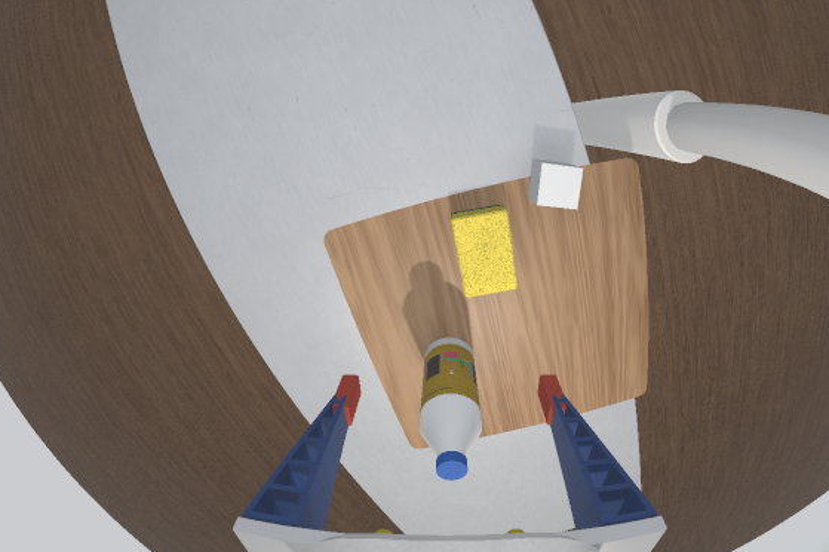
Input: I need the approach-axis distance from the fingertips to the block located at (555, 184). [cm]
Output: The block located at (555, 184): 24.2 cm.
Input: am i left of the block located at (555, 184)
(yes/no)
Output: Yes
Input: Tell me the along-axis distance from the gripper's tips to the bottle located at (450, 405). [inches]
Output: I'd say 6.1 in.
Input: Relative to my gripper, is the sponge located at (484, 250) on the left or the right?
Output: My answer: right.
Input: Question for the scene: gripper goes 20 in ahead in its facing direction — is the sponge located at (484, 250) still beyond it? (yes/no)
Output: No
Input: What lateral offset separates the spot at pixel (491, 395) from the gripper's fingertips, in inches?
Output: From here, 2.4 in to the right.
